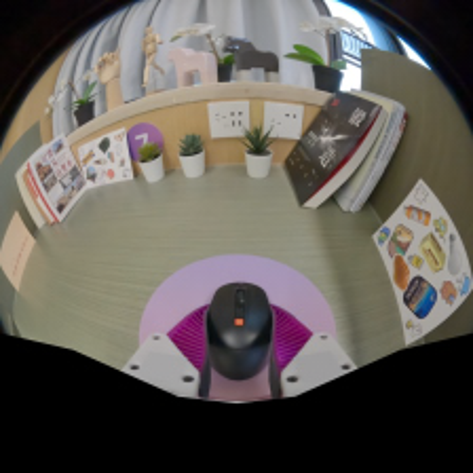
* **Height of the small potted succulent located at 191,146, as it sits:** 93 millimetres.
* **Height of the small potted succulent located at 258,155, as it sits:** 94 millimetres.
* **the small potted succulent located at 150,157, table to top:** 89 millimetres.
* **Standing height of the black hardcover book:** 210 millimetres.
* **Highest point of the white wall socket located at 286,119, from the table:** 154 millimetres.
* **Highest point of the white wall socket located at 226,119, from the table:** 155 millimetres.
